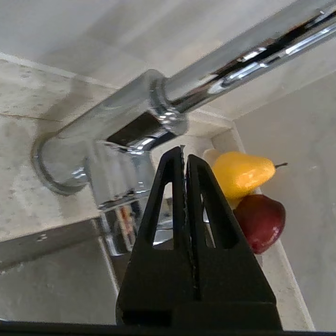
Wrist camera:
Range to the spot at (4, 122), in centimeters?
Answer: 22.1 centimeters
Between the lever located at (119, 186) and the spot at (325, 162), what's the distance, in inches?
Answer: 15.8 inches
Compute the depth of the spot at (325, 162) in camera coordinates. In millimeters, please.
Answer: 486 millimeters
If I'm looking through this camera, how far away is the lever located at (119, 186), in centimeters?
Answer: 19.9 centimeters
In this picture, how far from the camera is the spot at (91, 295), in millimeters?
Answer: 483 millimeters
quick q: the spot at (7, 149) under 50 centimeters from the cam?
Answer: Yes
